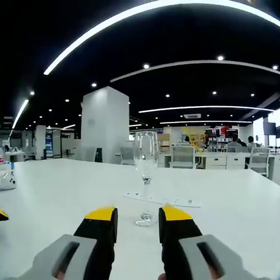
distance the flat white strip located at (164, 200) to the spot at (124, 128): 278 centimeters
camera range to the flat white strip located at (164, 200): 37 centimeters
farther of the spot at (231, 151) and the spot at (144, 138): the spot at (231, 151)
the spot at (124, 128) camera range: 307 centimeters
